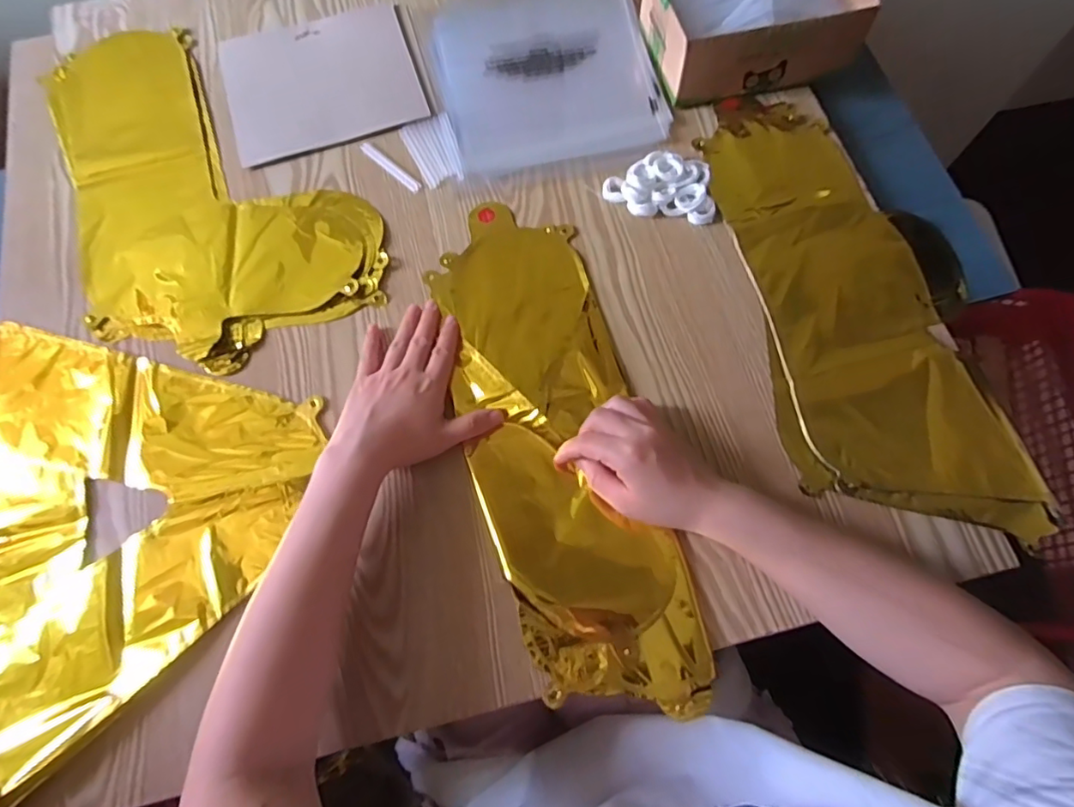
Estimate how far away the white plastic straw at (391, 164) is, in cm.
53.7
